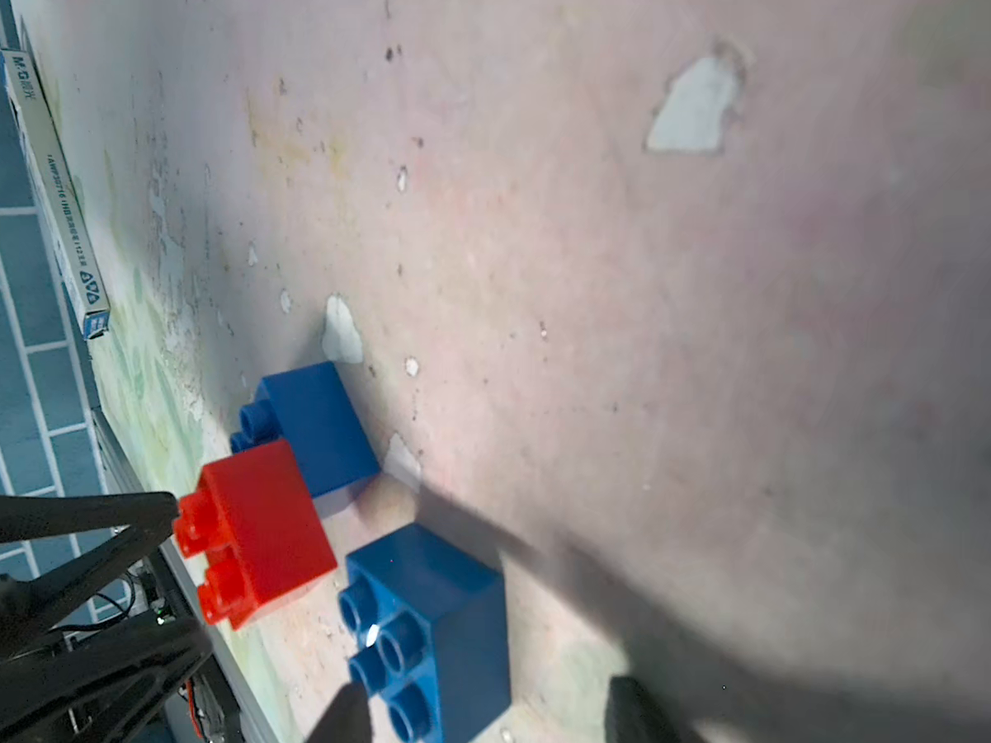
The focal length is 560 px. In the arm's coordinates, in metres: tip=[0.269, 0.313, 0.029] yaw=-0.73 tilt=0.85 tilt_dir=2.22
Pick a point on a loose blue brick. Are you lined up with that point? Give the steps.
Loose blue brick: at (429, 637)
Where the gripper would land, going straight down: (543, 642)
Gap right in the image ≈ -0.010 m
Gap up in the image ≈ 0.006 m
Image right, in the arm's axes = (cos(yaw), sin(yaw)) = (cos(-0.73), sin(-0.73)) = (0.745, -0.667)
Image up, in the arm's axes = (-sin(yaw), cos(yaw)) = (0.667, 0.745)
Move = gap right · image right + gap up · image up = -0.010 · (0.745, -0.667) + 0.006 · (0.667, 0.745) = (-0.003, 0.011) m
Target = tip + move = (0.269, 0.313) + (-0.003, 0.011) = (0.266, 0.324) m
Length of the move = √((-0.003)² + 0.011²) = 0.011 m
Lined up (within 0.02 m)? 0.011 < 0.02, so yes
